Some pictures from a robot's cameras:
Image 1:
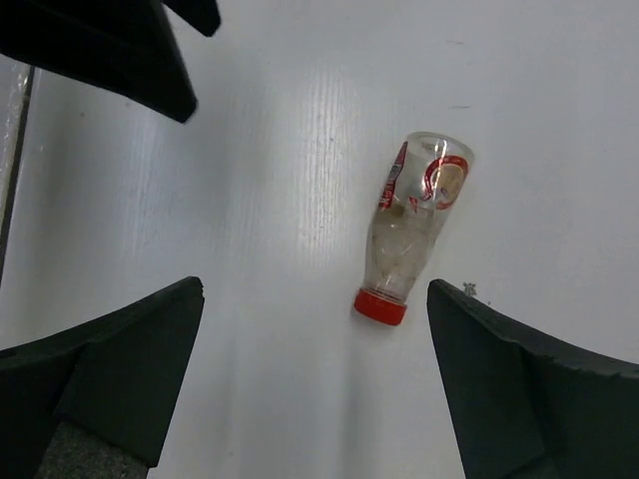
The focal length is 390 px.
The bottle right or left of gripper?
Right.
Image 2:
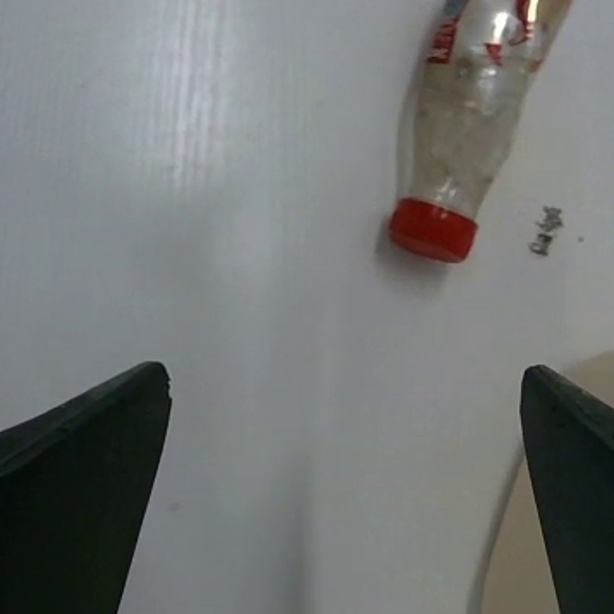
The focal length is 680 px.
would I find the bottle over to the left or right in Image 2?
Right.
